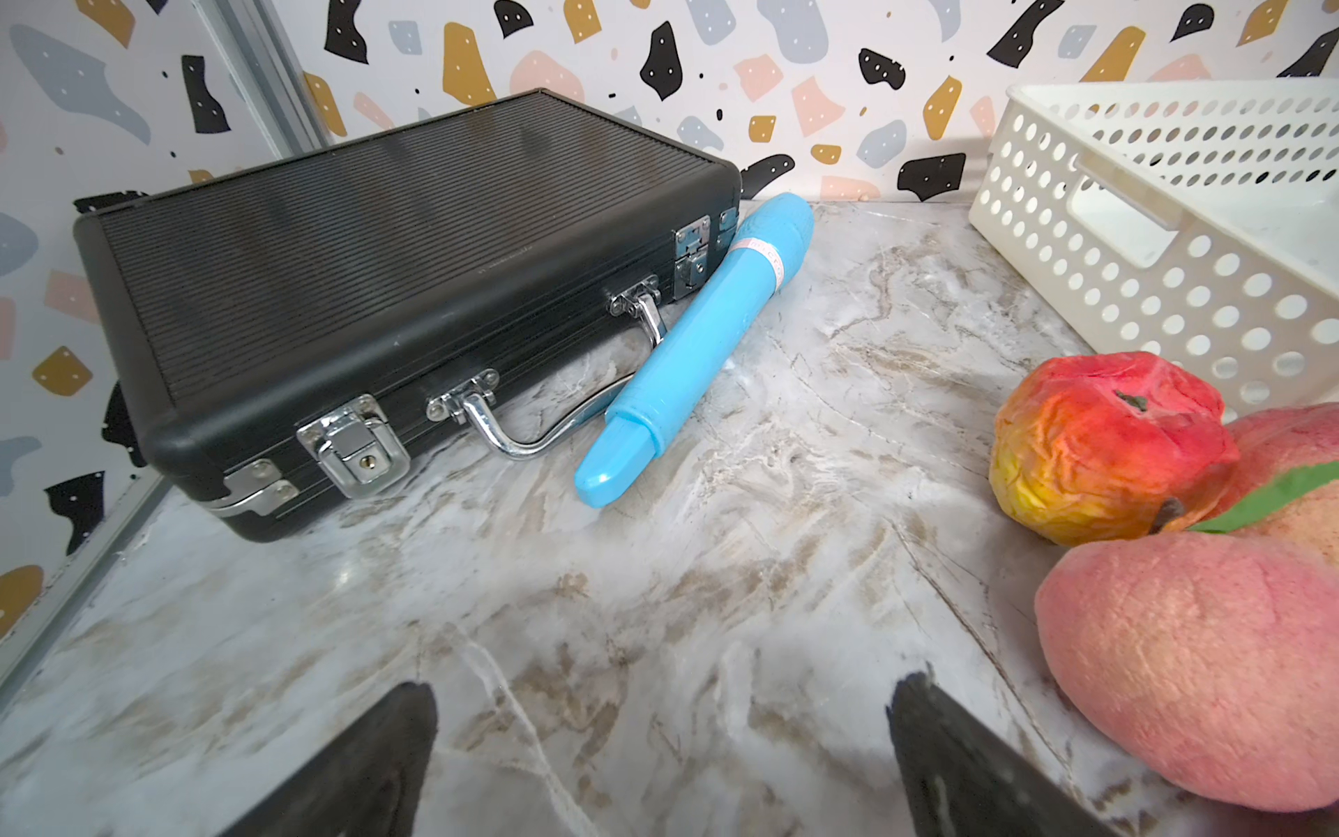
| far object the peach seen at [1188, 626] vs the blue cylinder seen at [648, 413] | the blue cylinder |
